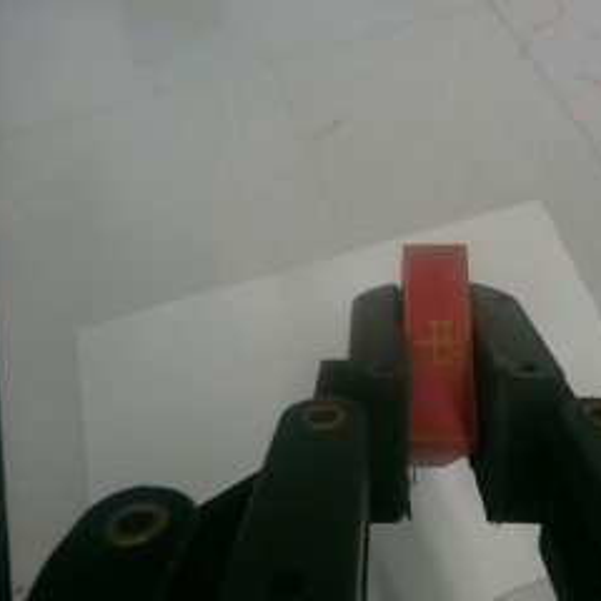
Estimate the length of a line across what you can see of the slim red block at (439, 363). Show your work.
Actual size ≈ 3.8 cm
Edges: (434, 247), (444, 465)
Size in pixels = sqrt((444 - 434)^2 + (465 - 247)^2) = 218 px
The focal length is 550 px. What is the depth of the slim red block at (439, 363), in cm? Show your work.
Distance = focal length * actual size / size in pixels = 550 * 3.8 / 218 = 9.6 cm
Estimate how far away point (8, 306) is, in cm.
16.3
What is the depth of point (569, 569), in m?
0.07
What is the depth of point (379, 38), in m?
0.21
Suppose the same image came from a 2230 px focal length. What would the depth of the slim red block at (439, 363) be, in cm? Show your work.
Distance = focal length * actual size / size in pixels = 2230 * 3.8 / 218 = 38.9 cm
